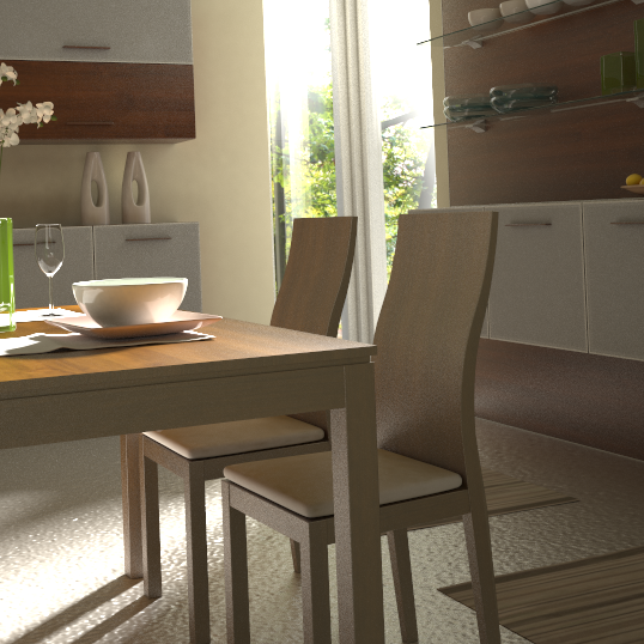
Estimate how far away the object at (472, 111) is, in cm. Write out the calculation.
Edges: (443, 110), (494, 110)
True span ≈ 23.4 cm
Span in the image = 494 - 443 = 51 px
Focal length ≈ 1060 px
Depth = focal length · true span / span in the image = 1060 · 23.4 / 51 = 486.4 cm
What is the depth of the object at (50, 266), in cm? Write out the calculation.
Edges: (50, 224), (50, 315)
True span ≈ 23.0 cm
Span in the image = 315 - 224 = 91 px
Depth = focal length · true span / span in the image = 1060 · 23.0 / 91 = 267.9 cm
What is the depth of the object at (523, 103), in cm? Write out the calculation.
Edges: (490, 104), (556, 99)
True span ≈ 28.3 cm
Span in the image = √((556 - 490)² + (104 - 99)²) = 66 px
Depth = focal length · true span / span in the image = 1060 · 28.3 / 66 = 454.5 cm
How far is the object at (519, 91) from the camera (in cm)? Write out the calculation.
Edges: (489, 92), (558, 92)
True span ≈ 29.6 cm
Span in the image = 558 - 489 = 69 px
Depth = focal length · true span / span in the image = 1060 · 29.6 / 69 = 454.7 cm
